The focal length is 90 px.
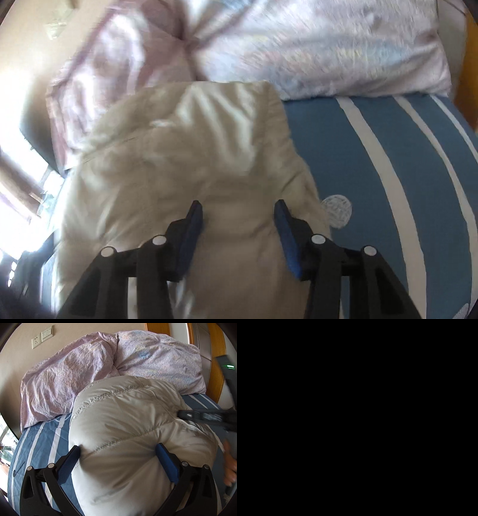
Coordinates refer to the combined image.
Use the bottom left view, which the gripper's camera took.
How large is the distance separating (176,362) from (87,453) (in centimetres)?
46.9

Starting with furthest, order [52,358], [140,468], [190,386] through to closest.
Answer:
1. [190,386]
2. [52,358]
3. [140,468]

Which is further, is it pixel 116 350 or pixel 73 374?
pixel 116 350

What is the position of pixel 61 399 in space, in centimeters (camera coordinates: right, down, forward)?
(-22.2, -7.6, 30.3)

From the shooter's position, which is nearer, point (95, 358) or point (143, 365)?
point (95, 358)

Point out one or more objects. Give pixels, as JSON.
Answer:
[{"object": "blue striped bed sheet", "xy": [36, 441]}]

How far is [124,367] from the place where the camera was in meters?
0.35

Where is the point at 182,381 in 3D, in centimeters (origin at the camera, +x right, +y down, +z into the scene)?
(30.5, -18.1, 32.6)

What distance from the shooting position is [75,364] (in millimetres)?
284

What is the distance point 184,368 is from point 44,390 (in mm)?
636

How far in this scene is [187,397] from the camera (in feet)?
1.19

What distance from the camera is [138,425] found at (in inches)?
4.79

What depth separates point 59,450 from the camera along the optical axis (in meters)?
0.22

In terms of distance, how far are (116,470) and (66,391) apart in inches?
12.76

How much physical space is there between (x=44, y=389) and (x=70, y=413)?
0.554ft

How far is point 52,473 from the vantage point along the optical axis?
53 millimetres

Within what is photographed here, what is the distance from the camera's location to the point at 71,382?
28.7cm

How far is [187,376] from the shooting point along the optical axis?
312mm
